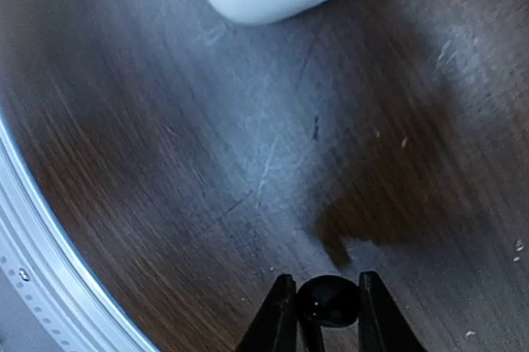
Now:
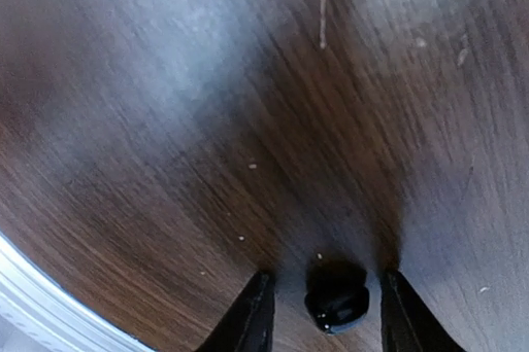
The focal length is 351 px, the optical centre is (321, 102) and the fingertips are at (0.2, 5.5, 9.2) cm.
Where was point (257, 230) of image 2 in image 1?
[284, 261]
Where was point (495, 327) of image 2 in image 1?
out of view
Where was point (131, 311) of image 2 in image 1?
[181, 337]
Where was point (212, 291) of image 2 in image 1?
[249, 317]
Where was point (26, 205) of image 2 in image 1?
[117, 238]
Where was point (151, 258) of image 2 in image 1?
[206, 285]
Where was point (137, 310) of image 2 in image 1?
[187, 336]
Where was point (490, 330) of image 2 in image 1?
out of view
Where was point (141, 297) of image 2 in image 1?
[193, 324]
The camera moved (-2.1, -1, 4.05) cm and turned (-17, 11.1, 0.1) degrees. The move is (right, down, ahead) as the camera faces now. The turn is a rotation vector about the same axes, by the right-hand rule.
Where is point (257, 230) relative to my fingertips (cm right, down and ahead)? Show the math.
In image 1: (284, 261)
Lens distortion: too large to triangulate
Depth by eye ≈ 8.0 cm
Right of the camera ≈ -1.6 cm
Down from the camera ≈ 3.1 cm
Offset = (right, down, depth) − fingertips = (-1.6, 3.1, 8.0) − (0.2, 5.5, 9.2) = (-1.8, -2.4, -1.2) cm
Between the fingers? no
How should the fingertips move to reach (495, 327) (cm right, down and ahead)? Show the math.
In image 1: out of view, so can't triangulate
Depth by eye ≈ 11.9 cm
Right of the camera ≈ 7.7 cm
Down from the camera ≈ 10.0 cm
Offset = (right, down, depth) − fingertips = (7.7, 10.0, 11.9) − (0.2, 5.5, 9.2) = (7.5, 4.5, 2.7) cm
Between the fingers? no
